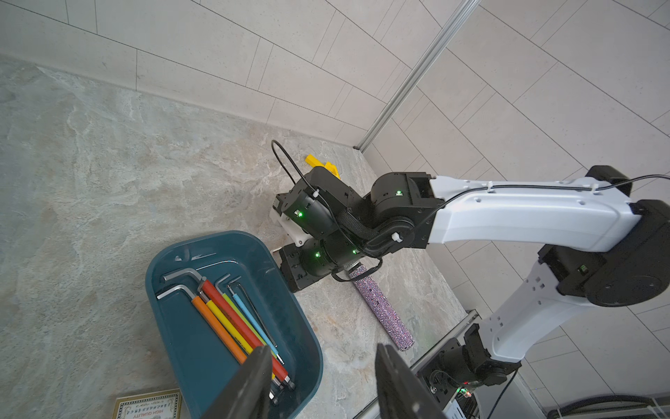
Operator: In the wrist camera image, what side-to-side and up-down translation aligns the tool tip with the small card? Round it. Write numbers in words.
Robot: Left: seven inches, down: seven inches
Operator: What's the along-axis gap between the gripper tips and the small card? Round it. Write numbers in words.
Robot: Three inches
